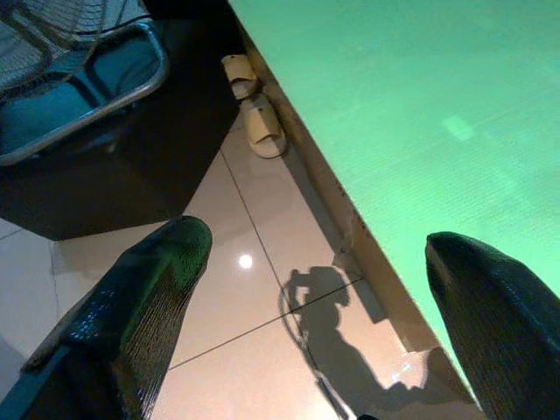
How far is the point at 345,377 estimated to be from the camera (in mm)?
709

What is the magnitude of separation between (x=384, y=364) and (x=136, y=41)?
0.828 metres

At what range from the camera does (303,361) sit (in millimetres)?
732

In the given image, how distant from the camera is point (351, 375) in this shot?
709mm

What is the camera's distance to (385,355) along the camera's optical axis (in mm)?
714

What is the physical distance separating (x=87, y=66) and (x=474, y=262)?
84.3 centimetres

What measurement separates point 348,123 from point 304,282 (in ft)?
1.804

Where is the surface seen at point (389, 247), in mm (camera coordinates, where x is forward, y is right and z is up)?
(250, 73, -25)

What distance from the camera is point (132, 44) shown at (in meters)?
0.735

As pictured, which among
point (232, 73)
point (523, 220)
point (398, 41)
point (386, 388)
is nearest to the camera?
point (523, 220)

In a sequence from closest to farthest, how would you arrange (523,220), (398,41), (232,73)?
1. (523,220)
2. (398,41)
3. (232,73)

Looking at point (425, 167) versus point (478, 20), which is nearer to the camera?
point (425, 167)

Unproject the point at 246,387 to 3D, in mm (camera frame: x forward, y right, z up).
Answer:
(727, -79, -360)

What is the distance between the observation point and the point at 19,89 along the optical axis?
0.690 m

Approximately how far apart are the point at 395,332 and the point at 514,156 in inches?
21.59

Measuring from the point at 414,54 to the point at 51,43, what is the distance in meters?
0.637

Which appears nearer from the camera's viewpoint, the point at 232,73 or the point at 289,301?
the point at 289,301

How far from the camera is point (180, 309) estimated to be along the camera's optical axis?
0.284 ft

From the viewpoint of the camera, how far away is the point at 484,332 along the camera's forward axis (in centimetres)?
7.4

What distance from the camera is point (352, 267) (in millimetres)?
796

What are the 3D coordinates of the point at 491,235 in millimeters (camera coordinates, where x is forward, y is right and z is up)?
(244, 141, -17)

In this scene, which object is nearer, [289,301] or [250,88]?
[289,301]

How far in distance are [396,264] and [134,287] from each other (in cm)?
20.6
